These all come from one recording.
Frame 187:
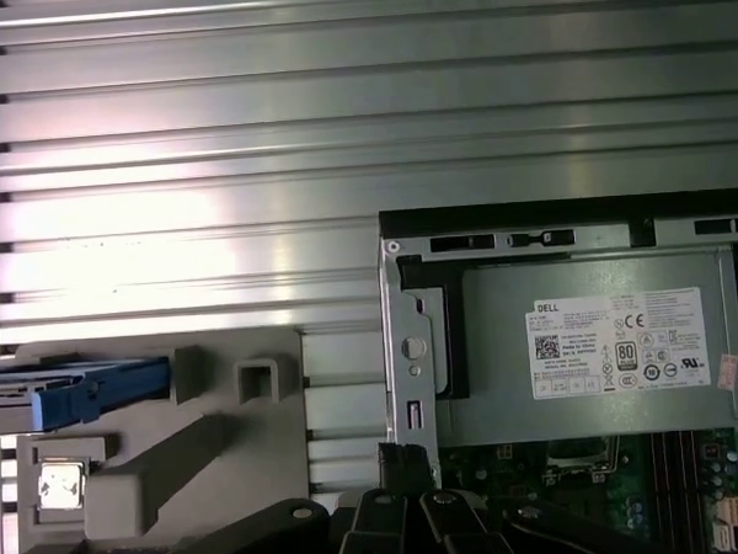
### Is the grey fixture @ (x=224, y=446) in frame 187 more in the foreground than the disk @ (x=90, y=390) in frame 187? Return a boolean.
False

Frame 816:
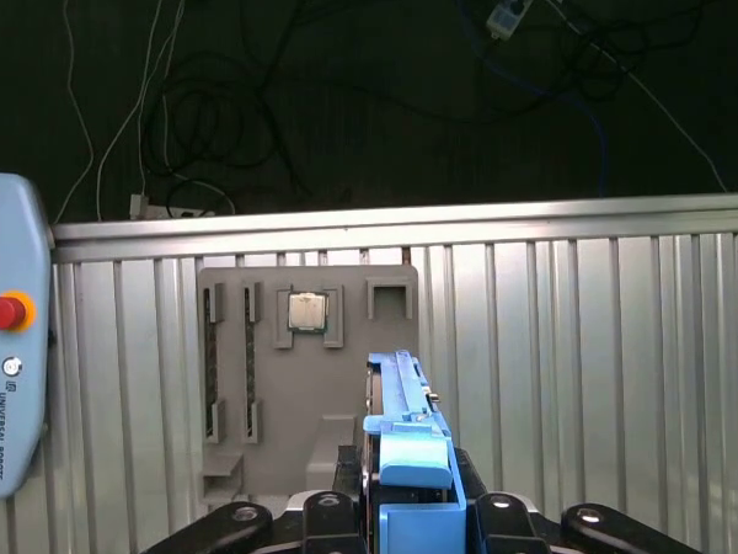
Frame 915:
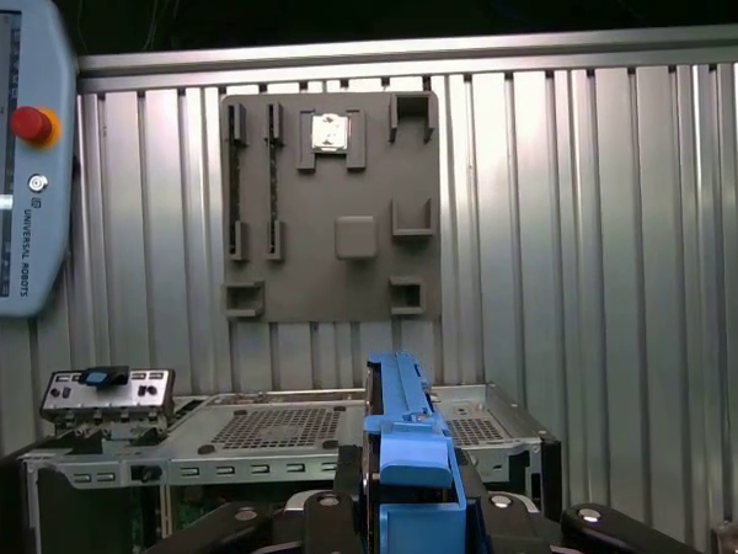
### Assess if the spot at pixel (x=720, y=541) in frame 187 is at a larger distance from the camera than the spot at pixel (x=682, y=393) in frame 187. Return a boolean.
True

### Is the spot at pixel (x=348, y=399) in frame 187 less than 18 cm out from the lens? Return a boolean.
False

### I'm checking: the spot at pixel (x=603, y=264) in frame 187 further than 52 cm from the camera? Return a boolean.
False

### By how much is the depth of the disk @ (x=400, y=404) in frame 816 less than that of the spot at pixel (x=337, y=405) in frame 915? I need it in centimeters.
23.7

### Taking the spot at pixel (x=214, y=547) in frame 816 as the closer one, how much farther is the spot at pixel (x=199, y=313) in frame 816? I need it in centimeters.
34.2

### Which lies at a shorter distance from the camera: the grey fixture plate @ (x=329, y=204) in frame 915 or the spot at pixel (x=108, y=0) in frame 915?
grey fixture plate @ (x=329, y=204) in frame 915

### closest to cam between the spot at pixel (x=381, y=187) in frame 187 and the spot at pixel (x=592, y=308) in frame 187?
spot at pixel (x=592, y=308) in frame 187

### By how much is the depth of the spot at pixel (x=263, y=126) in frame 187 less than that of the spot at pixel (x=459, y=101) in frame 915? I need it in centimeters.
9.0

